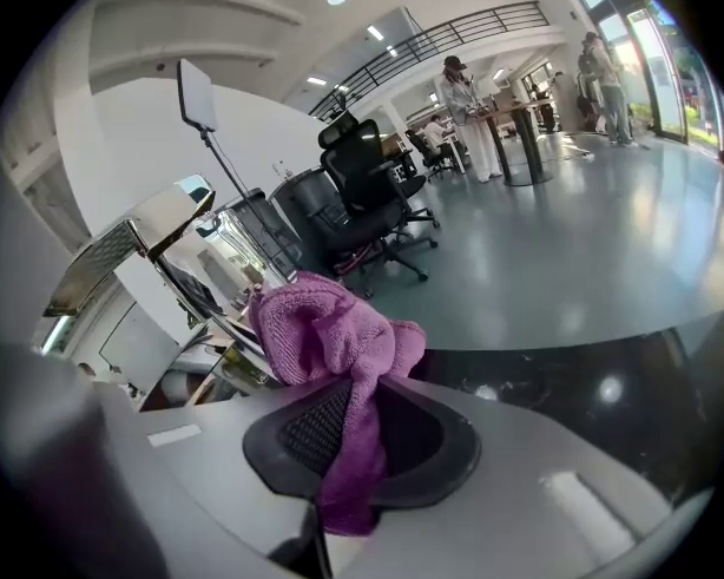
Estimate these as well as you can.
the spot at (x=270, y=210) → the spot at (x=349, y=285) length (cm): 83.9
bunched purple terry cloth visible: yes
